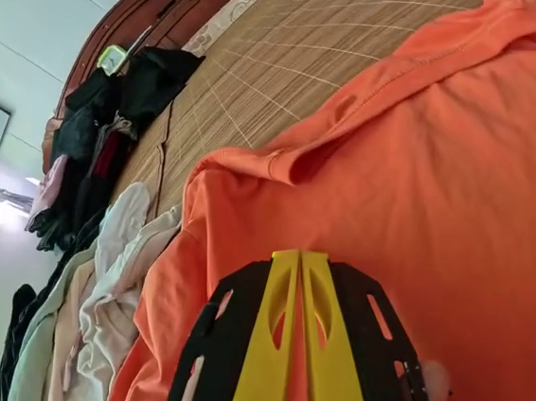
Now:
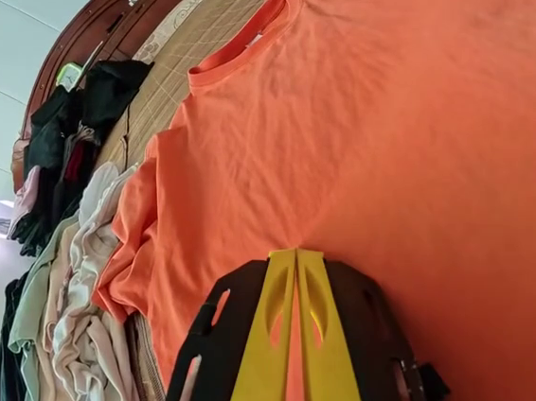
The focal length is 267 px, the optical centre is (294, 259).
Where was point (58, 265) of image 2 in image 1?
[67, 313]
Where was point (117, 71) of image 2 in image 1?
[164, 61]
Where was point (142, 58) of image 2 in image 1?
[192, 49]
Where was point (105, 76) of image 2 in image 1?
[150, 64]
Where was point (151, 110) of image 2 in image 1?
[198, 117]
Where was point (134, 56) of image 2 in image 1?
[184, 46]
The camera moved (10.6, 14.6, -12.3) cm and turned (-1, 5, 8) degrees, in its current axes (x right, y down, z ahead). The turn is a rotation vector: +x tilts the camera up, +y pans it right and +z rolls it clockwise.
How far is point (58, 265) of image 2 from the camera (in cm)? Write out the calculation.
Match in image 1: (67, 313)
Lens distortion: too large to triangulate
Depth ≈ 48.0 cm
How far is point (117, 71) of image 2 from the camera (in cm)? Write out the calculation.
Match in image 1: (164, 61)
Lens distortion: too large to triangulate
Depth ≈ 117.6 cm
